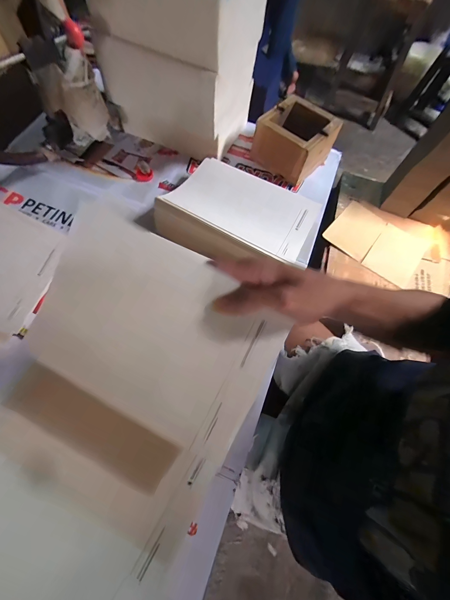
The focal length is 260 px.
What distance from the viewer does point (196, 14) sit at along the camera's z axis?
0.990 feet

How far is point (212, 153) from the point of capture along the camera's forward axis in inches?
20.40

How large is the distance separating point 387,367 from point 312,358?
0.121 m

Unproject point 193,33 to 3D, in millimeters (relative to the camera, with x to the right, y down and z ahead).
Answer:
(-39, -332, 326)

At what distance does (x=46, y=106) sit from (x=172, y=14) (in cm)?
25.7

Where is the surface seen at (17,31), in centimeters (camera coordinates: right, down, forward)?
(-25.7, -33.2, 32.3)

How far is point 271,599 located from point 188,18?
135.7 cm

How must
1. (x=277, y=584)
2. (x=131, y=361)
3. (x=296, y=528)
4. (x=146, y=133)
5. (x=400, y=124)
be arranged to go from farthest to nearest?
(x=400, y=124) > (x=277, y=584) > (x=146, y=133) > (x=296, y=528) > (x=131, y=361)

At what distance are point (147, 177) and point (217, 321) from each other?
387mm

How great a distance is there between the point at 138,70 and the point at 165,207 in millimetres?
232

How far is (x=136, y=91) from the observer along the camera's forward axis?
0.456 meters

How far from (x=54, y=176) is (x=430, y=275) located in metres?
1.480

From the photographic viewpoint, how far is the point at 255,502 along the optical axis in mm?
434

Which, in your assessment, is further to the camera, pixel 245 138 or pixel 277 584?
pixel 277 584

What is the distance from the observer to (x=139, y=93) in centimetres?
45.6

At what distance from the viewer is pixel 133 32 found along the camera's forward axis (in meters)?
0.369

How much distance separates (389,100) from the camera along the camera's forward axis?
6.749 feet

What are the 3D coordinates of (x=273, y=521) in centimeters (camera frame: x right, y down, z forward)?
(7.8, 35.8, 42.2)

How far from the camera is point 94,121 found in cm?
45.1

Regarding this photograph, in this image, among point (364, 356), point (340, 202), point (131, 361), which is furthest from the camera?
point (340, 202)

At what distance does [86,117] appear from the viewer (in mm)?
443

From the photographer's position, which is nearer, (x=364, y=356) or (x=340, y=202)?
(x=364, y=356)

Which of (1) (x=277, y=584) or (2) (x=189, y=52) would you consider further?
(1) (x=277, y=584)
